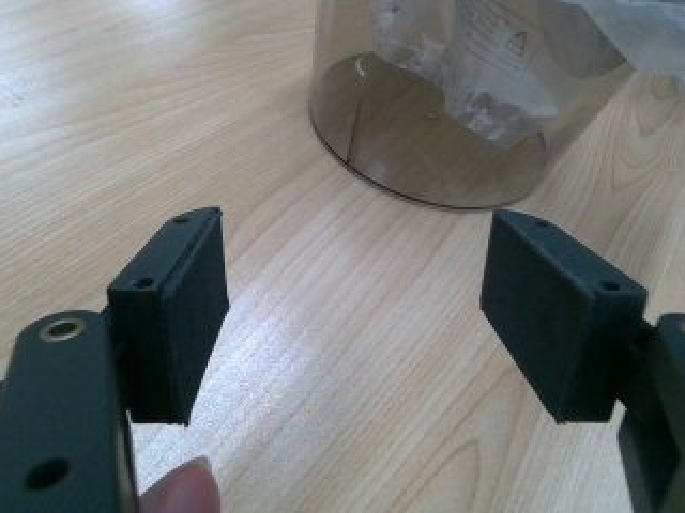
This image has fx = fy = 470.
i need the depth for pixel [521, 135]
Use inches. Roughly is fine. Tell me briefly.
The camera sees pixel [521, 135] at a depth of 8 in.
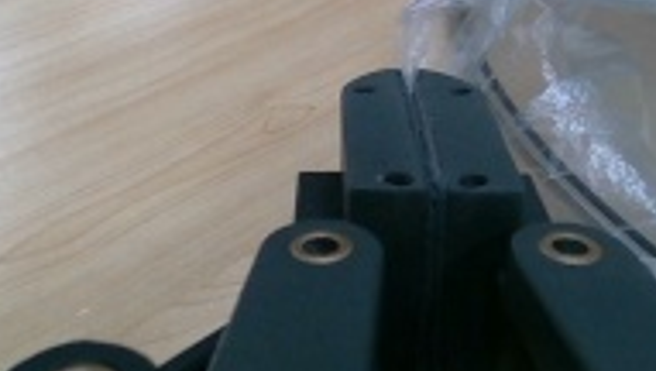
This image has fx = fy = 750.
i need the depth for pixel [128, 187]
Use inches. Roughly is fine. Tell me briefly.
The camera sees pixel [128, 187] at a depth of 12 in.
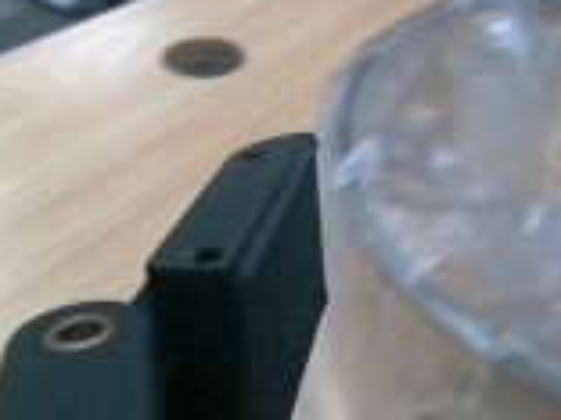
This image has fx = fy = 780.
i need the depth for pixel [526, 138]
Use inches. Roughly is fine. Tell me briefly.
The camera sees pixel [526, 138] at a depth of 8 in.
